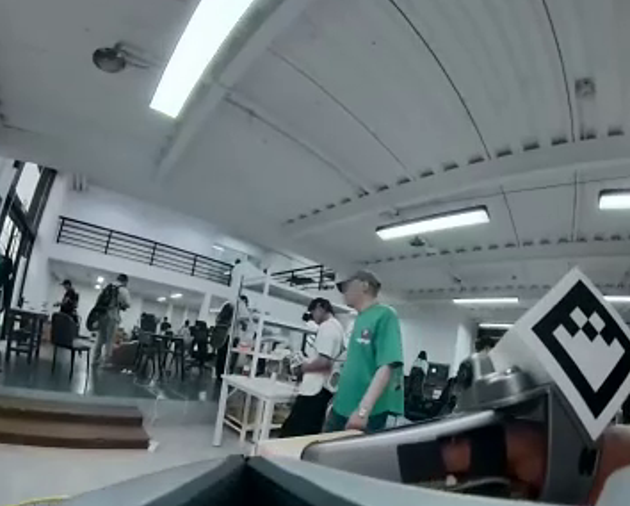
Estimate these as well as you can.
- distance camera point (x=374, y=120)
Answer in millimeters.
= 2419
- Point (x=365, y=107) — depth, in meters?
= 2.279
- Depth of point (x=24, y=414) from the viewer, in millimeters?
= 976
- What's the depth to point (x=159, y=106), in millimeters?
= 1624
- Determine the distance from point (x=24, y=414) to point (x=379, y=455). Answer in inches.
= 97.4
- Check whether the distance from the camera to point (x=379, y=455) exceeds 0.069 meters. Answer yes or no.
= yes
